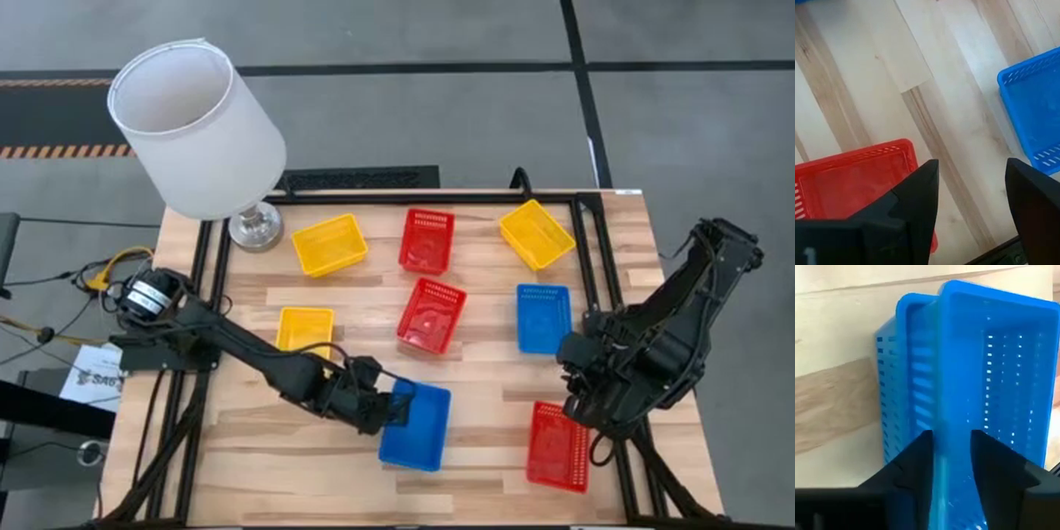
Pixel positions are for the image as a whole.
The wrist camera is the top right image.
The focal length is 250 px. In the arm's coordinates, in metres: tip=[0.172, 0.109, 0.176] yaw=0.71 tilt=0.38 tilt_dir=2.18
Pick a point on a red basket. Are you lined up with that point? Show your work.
Red basket: pixel (838, 188)
Going straight down, the gripper lands at: (952, 145)
Gap right in the image ≈ -0.134 m
Gap up in the image ≈ -0.051 m
Image right, in the arm's axes = (cos(yaw), sin(yaw)) = (cos(0.71), sin(0.71)) = (0.758, 0.652)
Image up, in the arm's axes = (-sin(yaw), cos(yaw)) = (-0.652, 0.758)
Move = gap right × image right + gap up × image up = -0.134 × (0.758, 0.652) + (-0.051) × (-0.652, 0.758) = (-0.068, -0.126) m
Target = tip + move = (0.172, 0.109) + (-0.068, -0.126) = (0.104, -0.017) m
Distance to move = √((-0.068)² + (-0.126)²) = 0.143 m
Lined up (within 0.02 m)? 0.143 ≥ 0.02, so no
